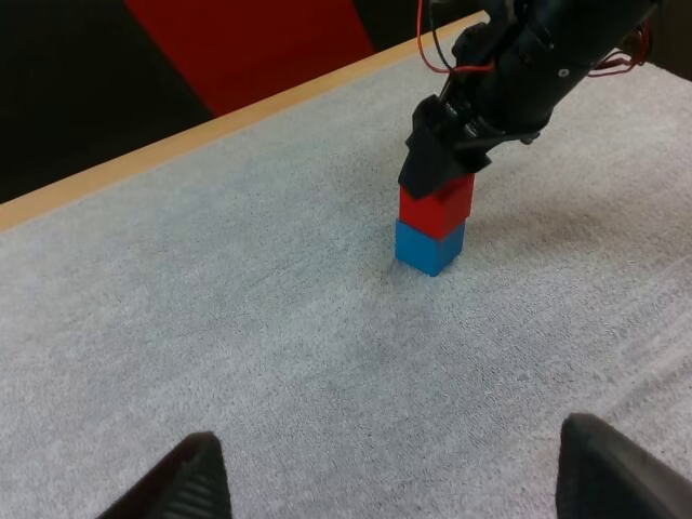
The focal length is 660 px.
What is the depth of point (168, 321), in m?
0.483
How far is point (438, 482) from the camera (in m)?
0.381
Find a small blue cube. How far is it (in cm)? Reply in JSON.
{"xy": [428, 254], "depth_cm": 47.7}
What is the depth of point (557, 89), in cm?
34.1
